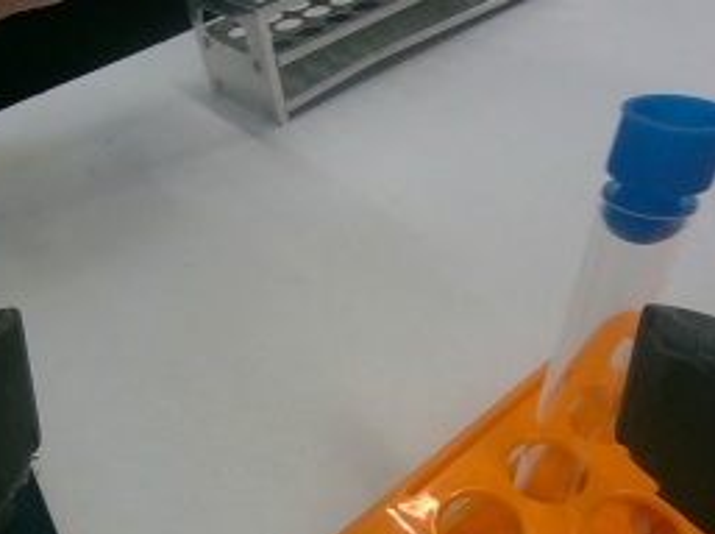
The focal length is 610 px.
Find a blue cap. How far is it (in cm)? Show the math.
Location: (674, 134)
Edge pixels: (648, 239), (687, 97)
Size in pixels = sqrt((687 - 648)^2 + (239 - 97)^2) = 147 px
Physical size: about 2.2 cm
Distance = focal length * physical size / size in pixels = 610 * 2.2 / 147 = 9.1 cm
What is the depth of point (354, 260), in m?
0.29
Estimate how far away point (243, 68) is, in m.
0.40
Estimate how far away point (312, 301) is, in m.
0.27
